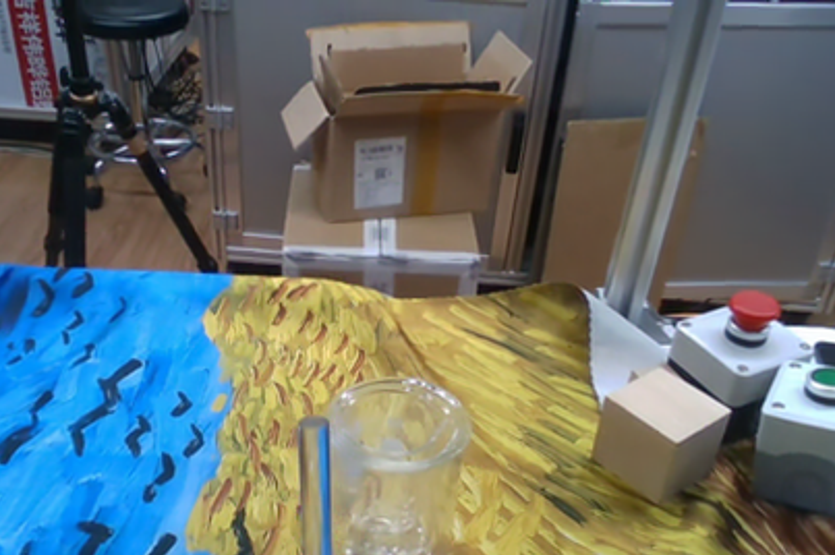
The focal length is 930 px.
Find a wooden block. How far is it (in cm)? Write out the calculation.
Pixel: (661, 421)
Edge pixels: (605, 398), (711, 468)
Span in the image = √((711 - 605)² + (468 - 398)²) = 127 px
Real span ≈ 9.0 cm
Depth = focal length · real span / span in the image = 930 · 9.0 / 127 = 65.9 cm
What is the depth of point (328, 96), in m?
1.809
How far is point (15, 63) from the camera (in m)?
2.905
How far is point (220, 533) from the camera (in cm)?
60.7
